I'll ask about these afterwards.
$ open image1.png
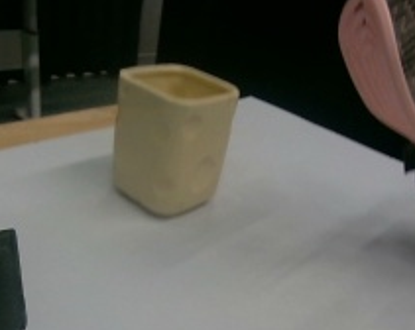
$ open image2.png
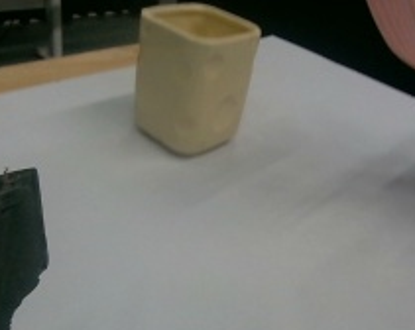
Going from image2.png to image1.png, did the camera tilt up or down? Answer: up
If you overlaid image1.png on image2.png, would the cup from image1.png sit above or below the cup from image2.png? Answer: below
